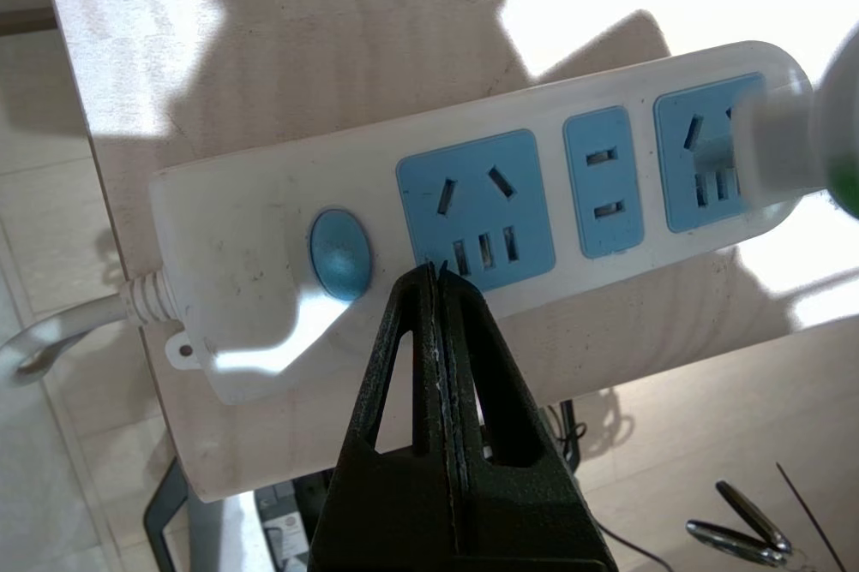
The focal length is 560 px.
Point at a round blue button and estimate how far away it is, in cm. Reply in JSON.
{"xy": [340, 254], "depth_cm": 11.9}
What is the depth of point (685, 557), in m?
1.264
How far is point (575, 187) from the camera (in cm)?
12.7
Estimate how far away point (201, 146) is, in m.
0.140
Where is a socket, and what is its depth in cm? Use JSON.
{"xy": [703, 169], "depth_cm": 13.6}
